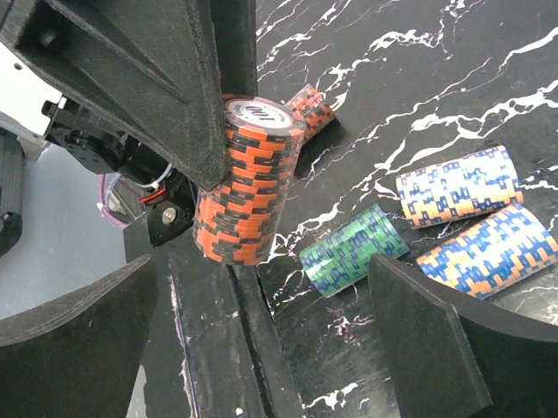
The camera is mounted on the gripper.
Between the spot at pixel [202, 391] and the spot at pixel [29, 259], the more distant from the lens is the spot at pixel [29, 259].
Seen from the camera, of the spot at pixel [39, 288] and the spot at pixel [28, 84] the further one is the spot at pixel [39, 288].
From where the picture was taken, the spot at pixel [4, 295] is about 0.536 m away.
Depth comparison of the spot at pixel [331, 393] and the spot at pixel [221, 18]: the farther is the spot at pixel [331, 393].
